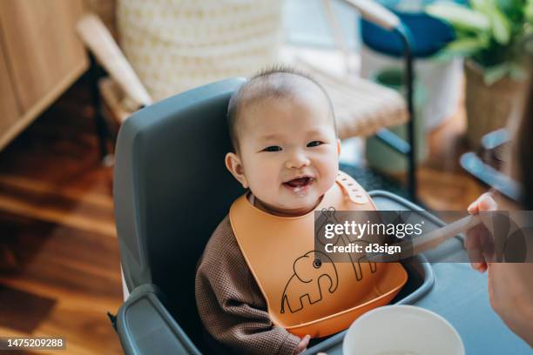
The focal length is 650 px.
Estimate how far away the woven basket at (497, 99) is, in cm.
238.5
